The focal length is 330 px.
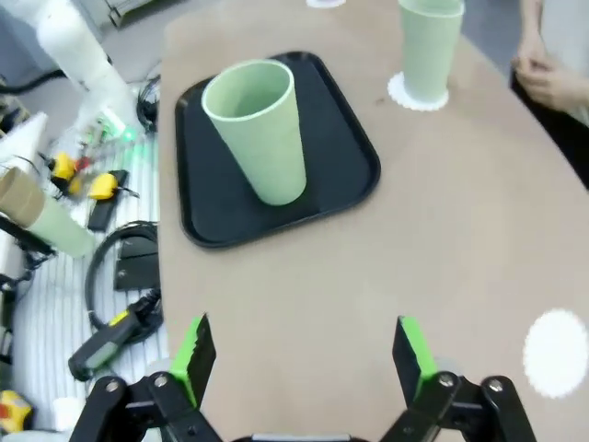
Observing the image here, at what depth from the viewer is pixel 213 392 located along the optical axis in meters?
0.319

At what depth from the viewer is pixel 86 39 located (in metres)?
0.534

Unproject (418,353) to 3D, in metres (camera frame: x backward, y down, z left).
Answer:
(-0.103, 0.042, -0.042)

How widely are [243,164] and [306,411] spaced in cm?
26.2

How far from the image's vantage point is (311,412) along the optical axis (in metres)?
0.297

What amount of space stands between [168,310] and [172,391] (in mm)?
309

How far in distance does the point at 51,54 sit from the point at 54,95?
289.8 centimetres

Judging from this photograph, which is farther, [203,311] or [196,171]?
[196,171]

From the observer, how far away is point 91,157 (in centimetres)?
71.8

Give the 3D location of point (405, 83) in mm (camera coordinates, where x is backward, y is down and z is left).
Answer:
(-455, -224, -167)

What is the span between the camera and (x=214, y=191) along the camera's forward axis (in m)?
0.439

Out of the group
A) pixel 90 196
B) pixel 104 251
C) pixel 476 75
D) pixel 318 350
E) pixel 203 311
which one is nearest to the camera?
pixel 318 350

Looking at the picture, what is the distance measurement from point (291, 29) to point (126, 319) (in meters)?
0.638

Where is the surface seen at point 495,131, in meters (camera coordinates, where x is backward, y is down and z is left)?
(-0.410, -0.145, -0.292)

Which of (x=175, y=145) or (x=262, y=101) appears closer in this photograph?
(x=262, y=101)

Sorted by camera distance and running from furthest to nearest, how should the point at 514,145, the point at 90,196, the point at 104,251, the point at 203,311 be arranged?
the point at 90,196 > the point at 104,251 > the point at 514,145 > the point at 203,311

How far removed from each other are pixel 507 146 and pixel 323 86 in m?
0.299

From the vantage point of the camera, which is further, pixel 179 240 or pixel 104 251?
pixel 104 251

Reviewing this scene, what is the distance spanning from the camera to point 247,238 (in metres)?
0.387

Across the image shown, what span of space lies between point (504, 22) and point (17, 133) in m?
3.138

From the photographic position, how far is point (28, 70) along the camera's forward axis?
2876mm

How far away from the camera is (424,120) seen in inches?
17.24

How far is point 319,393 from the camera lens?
304 mm
